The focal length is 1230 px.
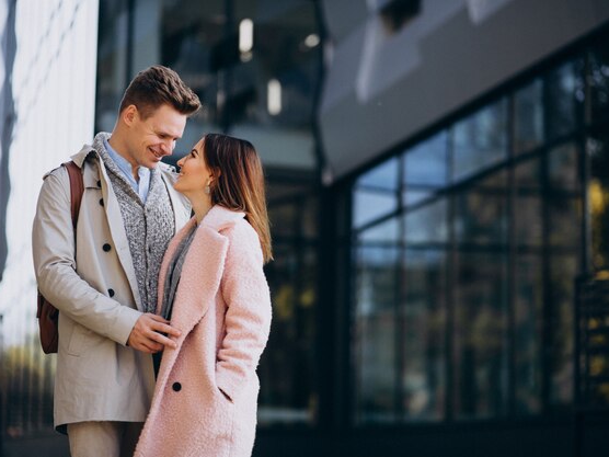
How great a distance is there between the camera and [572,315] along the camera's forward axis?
12003mm

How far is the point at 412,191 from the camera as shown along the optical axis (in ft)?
49.5

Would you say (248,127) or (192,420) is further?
(248,127)

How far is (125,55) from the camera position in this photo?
13634 mm

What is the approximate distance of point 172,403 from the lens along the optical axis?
11.8 feet

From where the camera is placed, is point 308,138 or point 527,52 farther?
point 308,138

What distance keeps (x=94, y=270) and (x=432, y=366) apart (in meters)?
11.5

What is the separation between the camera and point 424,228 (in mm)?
14965

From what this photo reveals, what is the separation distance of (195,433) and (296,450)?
38.8 feet

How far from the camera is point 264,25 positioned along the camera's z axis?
1519cm

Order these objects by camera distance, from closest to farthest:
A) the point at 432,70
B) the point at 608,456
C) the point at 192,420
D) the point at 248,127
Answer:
the point at 192,420
the point at 608,456
the point at 432,70
the point at 248,127

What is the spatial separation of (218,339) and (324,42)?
39.3 feet

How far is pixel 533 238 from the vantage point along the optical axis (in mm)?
13012

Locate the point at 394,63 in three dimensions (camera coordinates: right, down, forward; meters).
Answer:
(0.95, -1.74, 12.93)

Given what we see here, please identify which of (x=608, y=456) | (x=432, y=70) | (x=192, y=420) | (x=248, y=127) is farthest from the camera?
(x=248, y=127)

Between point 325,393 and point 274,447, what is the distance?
1.25m

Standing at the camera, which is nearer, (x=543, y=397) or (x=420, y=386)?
(x=543, y=397)

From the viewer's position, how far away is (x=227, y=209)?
374 cm

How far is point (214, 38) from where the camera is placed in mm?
14720

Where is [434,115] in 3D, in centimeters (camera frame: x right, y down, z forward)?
(138, -120, 1304)

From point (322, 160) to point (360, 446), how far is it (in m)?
3.66

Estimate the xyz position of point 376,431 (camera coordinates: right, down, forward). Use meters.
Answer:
(0.91, 2.57, 15.52)

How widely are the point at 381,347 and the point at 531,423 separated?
11.3 ft
